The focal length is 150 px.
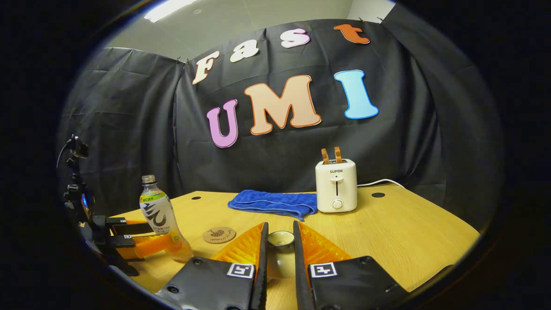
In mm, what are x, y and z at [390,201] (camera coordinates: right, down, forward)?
(376, 173, 366)

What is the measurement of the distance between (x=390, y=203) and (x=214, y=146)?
37.53 inches

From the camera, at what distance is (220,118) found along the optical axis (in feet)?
2.922

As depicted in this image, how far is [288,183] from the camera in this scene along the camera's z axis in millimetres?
760

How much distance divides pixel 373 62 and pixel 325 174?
2.582 feet

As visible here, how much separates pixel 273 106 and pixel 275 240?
29.61 inches

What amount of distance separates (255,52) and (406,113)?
1059 mm

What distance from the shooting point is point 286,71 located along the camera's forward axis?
76.9cm

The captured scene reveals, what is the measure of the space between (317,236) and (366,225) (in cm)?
27.9

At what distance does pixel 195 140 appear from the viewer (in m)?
0.940

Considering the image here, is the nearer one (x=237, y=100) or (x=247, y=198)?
(x=247, y=198)

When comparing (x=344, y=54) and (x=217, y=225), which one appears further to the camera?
(x=344, y=54)

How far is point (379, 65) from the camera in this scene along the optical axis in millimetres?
535

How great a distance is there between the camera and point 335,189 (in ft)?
1.243

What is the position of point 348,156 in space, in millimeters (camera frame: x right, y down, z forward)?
(325, 7, 618)

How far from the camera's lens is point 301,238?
104 millimetres

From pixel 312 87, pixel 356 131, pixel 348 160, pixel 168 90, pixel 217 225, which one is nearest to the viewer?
pixel 217 225

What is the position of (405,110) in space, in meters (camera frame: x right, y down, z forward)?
(0.587, -0.237, 0.462)

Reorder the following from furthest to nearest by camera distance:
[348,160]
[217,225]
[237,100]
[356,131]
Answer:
[237,100] → [356,131] → [348,160] → [217,225]

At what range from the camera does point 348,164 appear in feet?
1.252

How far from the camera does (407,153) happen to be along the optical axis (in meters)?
0.473

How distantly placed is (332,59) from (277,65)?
346 millimetres

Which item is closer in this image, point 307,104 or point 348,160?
point 348,160
